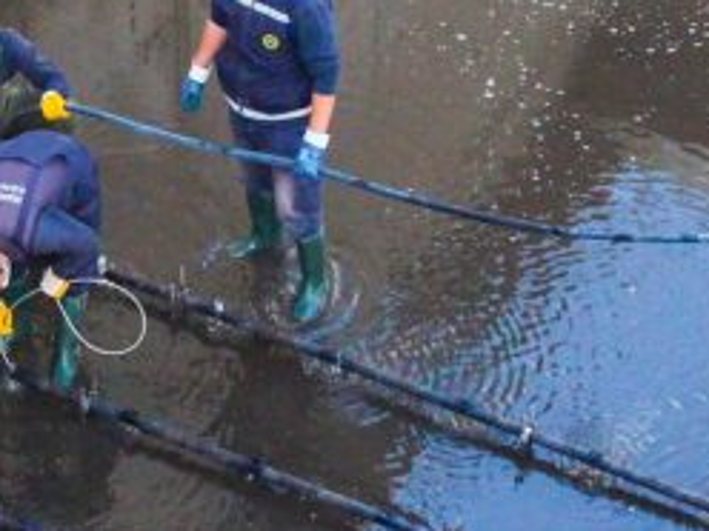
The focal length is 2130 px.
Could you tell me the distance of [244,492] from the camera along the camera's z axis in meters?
6.97

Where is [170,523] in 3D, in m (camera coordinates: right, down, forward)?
(-0.59, 0.83, 6.86)

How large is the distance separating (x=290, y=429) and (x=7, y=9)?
8.69 feet

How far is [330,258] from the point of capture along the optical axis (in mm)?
7848

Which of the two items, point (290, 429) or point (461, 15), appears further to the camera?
point (461, 15)

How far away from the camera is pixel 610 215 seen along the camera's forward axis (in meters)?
8.14

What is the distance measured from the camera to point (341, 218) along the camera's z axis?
8023 mm

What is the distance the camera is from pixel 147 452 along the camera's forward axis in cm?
708

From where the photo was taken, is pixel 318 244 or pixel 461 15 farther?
pixel 461 15

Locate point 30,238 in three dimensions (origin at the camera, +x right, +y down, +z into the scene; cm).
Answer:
(-103, -8, 669)

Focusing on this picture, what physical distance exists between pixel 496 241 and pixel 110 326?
1491 millimetres

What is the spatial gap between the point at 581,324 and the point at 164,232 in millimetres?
1552

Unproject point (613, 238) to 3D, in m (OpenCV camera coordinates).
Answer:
(0.92, -0.10, 7.76)

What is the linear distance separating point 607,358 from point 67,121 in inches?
80.6

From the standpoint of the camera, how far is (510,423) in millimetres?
7111

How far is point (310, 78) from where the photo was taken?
23.2 feet

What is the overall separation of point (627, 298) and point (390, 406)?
103 cm

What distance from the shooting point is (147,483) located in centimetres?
698

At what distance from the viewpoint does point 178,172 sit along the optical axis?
8.11 metres

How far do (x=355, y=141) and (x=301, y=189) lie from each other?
3.57 ft
